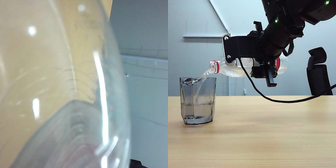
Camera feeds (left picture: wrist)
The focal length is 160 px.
What distance separates the spot at x=158, y=116 from the camera, in metres? Answer: 1.54 meters
What is the distance between the camera and the spot at x=130, y=45, in metres? Answer: 1.62 meters
Give the depth of the spot at x=130, y=42 relative to the camera. Give it in metres. Answer: 1.62 meters
How far from the spot at x=154, y=121 is the spot at x=158, y=116, in metres? Answer: 0.06 meters
Where along the depth axis is the spot at x=148, y=87, counting from the camera, in metres? Answer: 1.57 meters
